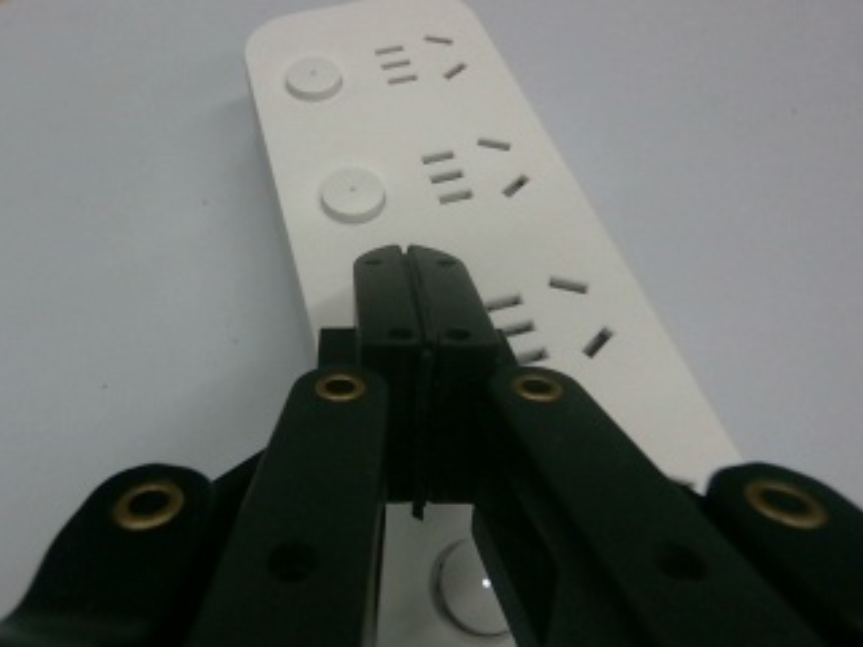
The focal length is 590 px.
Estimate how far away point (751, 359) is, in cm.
14.8
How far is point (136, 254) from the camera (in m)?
0.164
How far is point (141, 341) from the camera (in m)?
0.151
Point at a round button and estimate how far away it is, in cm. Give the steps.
Pixel: (314, 82)
Opposite edges: (287, 79), (341, 79)
Size in pixels = 341 - 287 = 54 px
Actual size: about 1.4 cm
Distance from the camera = focal length * actual size / size in pixels = 590 * 1.4 / 54 = 15.3 cm
